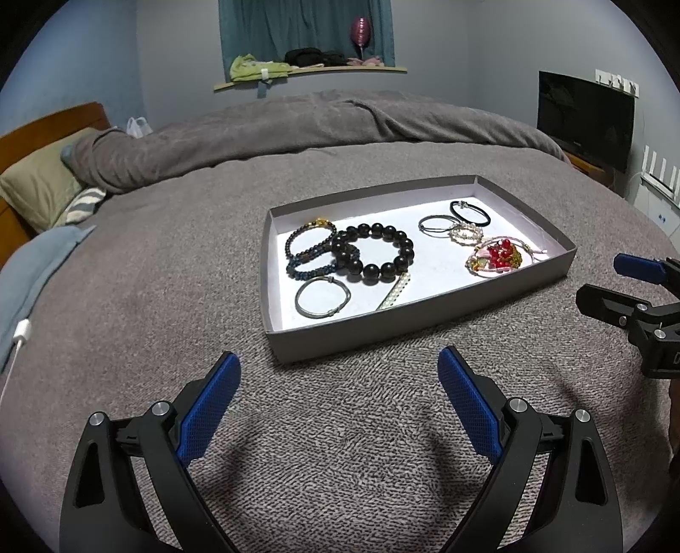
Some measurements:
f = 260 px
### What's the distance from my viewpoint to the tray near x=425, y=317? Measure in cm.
Maybe 16.9 centimeters.

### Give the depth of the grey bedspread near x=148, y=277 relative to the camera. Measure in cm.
Its depth is about 26.2 centimeters.

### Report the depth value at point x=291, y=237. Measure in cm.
I'd say 29.2 centimeters.

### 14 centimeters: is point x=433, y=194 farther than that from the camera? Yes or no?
yes

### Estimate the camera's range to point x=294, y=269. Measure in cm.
Depth: 24.6 centimeters.

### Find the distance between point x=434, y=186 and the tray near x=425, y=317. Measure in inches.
roughly 8.7 inches

